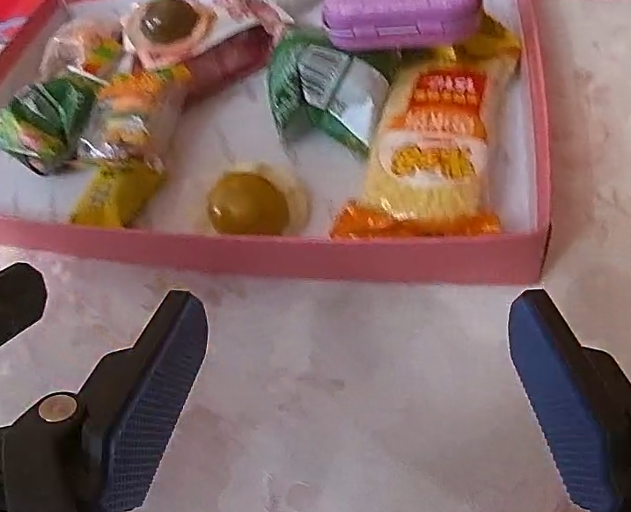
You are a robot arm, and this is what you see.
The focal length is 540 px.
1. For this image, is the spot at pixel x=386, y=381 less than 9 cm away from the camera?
nope
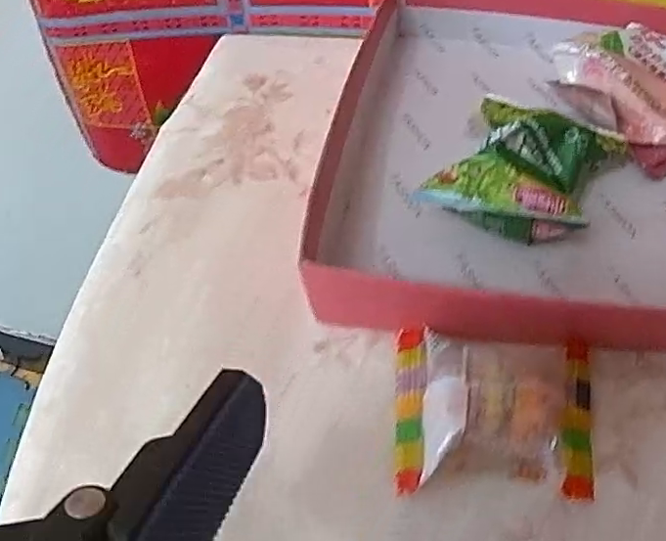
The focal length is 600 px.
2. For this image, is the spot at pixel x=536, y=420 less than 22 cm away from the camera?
yep
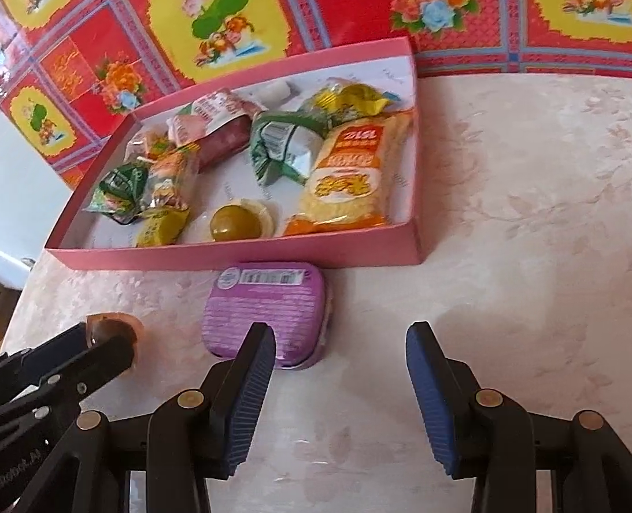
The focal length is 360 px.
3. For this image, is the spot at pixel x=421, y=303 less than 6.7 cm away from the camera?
nope
